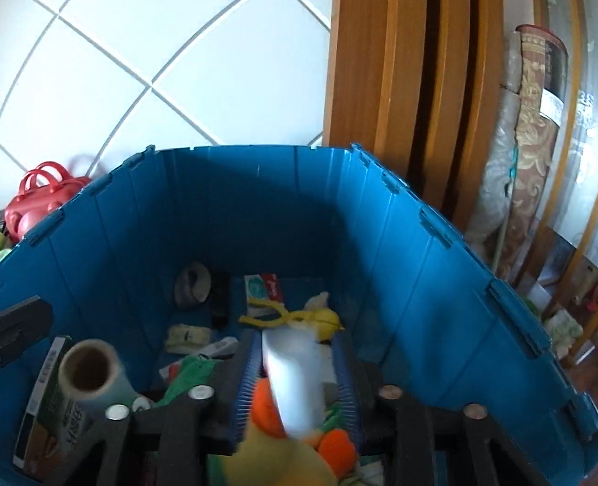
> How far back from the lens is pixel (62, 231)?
approx. 22.0 centimeters
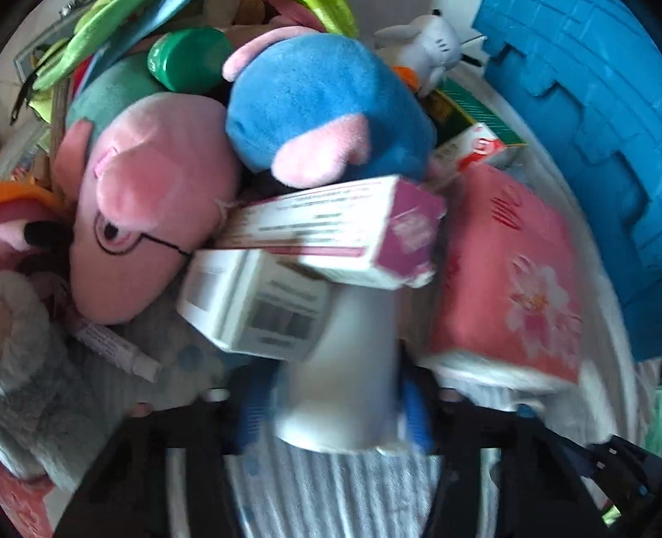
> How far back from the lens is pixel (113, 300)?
approx. 9.6 centimeters
